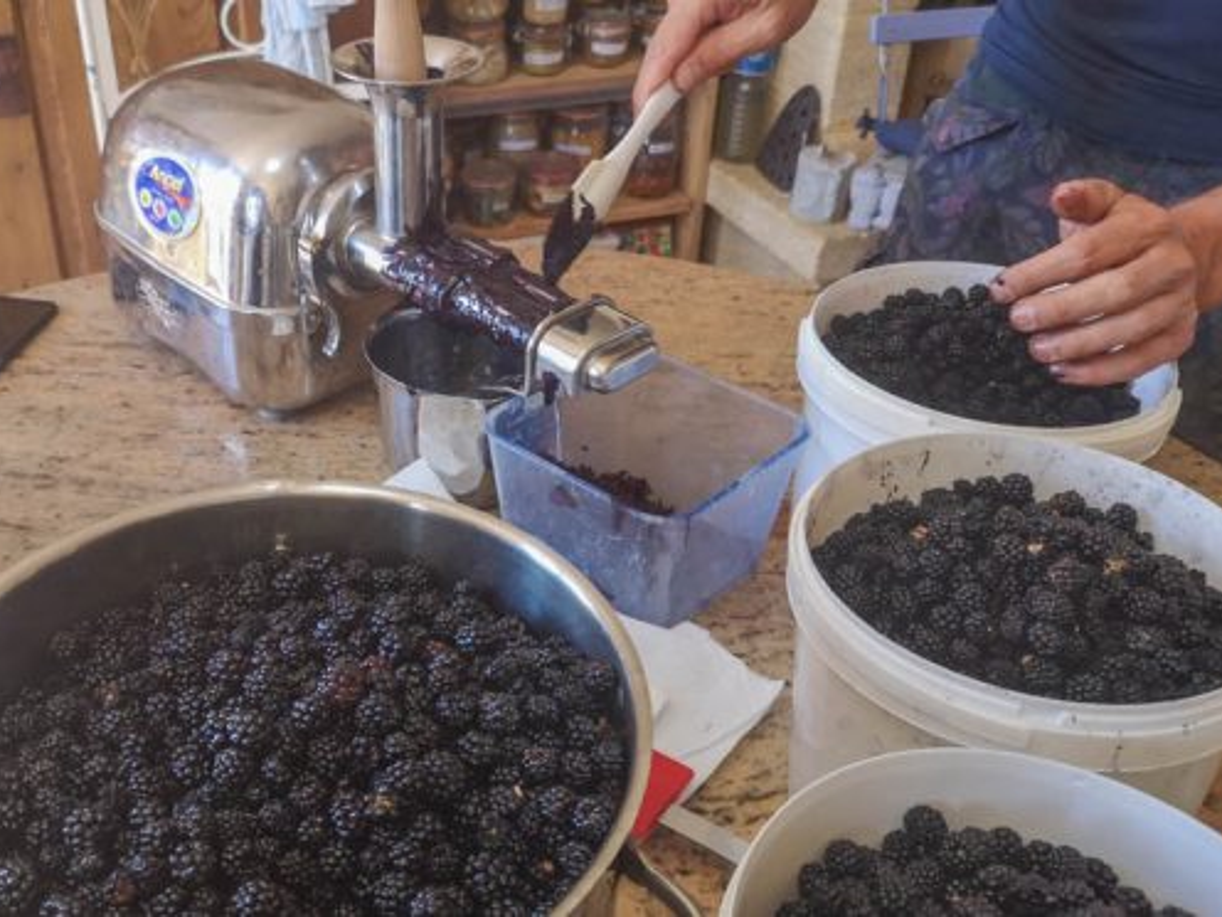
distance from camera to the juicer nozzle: 1.02 metres
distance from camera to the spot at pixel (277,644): 0.85 metres
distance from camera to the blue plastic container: 1.11 metres
